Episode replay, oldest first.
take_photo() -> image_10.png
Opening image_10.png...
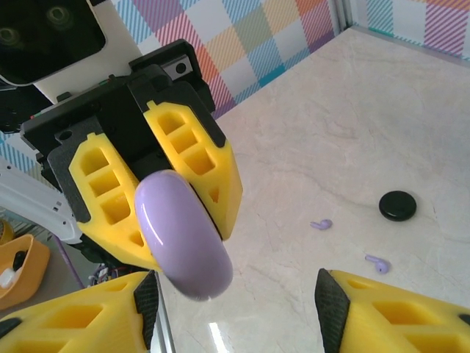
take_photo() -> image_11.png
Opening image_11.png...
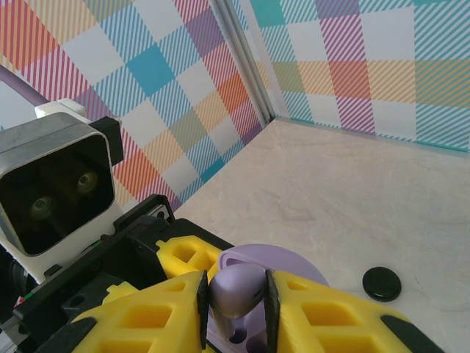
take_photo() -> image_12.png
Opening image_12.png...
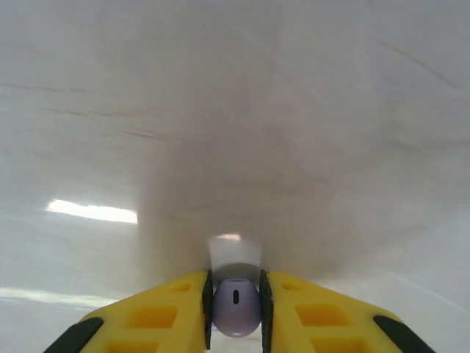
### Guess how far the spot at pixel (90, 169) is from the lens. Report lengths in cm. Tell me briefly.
Maybe 7.5 cm.

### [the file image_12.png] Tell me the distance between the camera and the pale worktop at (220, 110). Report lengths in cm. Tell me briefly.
It's about 7.1 cm away.

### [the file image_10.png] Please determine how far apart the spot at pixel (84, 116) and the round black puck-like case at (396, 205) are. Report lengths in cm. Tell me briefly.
About 43.0 cm apart.

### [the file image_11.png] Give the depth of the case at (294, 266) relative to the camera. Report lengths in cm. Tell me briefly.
That's 10.3 cm.

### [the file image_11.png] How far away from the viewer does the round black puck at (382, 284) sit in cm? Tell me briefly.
Somewhere near 40.0 cm.

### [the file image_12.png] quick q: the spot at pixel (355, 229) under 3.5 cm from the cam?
No.

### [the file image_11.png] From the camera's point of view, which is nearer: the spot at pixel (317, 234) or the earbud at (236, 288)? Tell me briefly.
the earbud at (236, 288)

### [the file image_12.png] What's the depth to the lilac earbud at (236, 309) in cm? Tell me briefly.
Roughly 8.4 cm from the viewpoint.

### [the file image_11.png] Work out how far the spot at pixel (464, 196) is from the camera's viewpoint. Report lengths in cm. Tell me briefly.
Its depth is about 46.0 cm.

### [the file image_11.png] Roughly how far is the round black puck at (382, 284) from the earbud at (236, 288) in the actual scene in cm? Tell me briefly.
~39.9 cm

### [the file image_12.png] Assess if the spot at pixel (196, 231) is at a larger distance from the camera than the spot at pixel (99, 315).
Yes.

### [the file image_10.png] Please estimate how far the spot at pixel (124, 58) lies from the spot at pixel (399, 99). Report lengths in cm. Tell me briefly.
56.7 cm

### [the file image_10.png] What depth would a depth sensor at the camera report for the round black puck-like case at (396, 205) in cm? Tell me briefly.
Maybe 42.2 cm.

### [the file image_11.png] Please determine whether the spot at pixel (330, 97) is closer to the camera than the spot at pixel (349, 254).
No.

